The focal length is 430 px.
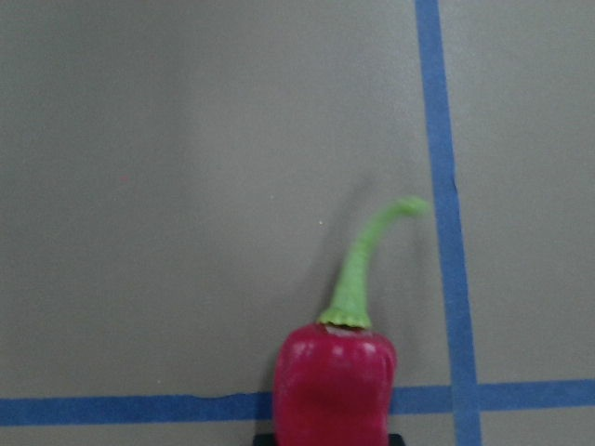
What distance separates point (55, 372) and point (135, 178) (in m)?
0.08

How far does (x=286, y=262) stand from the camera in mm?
165

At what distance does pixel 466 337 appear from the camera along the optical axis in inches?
6.33

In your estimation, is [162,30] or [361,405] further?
[162,30]

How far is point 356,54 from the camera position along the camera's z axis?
0.18m

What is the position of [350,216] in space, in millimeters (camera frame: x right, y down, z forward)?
(21, -3, 167)

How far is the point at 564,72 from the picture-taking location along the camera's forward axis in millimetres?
175

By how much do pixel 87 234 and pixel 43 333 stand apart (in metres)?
0.04

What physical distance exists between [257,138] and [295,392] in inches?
3.75

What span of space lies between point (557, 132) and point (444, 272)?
0.07 meters

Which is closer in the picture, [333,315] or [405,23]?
[333,315]

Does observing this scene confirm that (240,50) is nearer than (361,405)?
No

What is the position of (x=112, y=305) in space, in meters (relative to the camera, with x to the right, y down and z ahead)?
(-0.070, 0.030, 0.163)

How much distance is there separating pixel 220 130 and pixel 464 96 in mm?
98

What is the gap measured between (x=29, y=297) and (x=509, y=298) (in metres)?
0.18

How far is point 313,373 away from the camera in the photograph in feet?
0.44

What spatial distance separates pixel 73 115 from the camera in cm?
17.3

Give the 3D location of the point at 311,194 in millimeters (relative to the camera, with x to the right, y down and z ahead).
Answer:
(6, -12, 168)

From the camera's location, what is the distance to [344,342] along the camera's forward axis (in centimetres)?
13.8

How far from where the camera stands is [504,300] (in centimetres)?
16.3

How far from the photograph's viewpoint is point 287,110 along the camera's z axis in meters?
0.17
